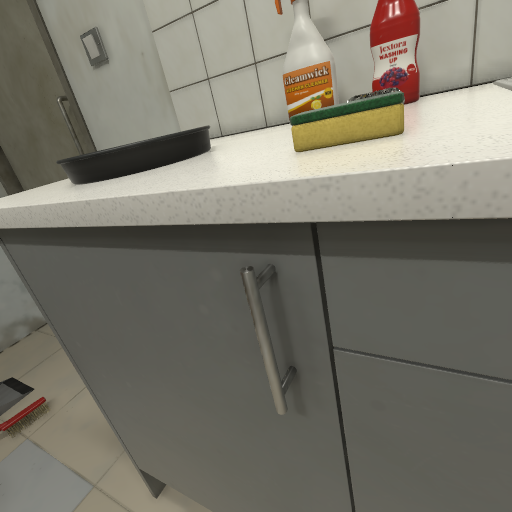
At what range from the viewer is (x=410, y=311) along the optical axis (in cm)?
24.1

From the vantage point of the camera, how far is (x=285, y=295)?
0.30m

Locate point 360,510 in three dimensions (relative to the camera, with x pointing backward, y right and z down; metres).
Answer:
(-0.409, 0.139, 0.338)

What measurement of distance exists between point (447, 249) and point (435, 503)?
30.5cm

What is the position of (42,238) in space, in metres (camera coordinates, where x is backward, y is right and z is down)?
(-0.482, -0.334, -0.027)

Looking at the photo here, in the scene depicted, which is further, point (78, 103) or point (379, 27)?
point (78, 103)

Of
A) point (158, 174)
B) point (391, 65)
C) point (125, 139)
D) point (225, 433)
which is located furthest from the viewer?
point (125, 139)

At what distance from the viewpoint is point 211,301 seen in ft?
1.16

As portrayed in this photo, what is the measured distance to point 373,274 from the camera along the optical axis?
0.792 ft

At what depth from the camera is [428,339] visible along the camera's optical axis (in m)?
0.24

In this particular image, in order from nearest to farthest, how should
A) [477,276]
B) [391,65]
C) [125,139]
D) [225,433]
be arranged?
[477,276], [225,433], [391,65], [125,139]

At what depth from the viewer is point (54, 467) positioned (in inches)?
42.31

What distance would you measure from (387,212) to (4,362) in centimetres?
224.7

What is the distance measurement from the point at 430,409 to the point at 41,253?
579mm

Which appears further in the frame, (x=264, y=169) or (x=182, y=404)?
(x=182, y=404)

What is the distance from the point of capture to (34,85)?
4.222 ft

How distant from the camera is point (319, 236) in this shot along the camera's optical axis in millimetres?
249

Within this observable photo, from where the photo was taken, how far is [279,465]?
0.46 m

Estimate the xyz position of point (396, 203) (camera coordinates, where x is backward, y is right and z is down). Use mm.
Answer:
(-171, 78, -29)

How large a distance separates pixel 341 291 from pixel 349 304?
0.01 m

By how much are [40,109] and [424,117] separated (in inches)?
62.40

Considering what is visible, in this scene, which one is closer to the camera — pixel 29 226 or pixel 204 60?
pixel 29 226

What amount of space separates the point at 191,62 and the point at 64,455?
1376mm
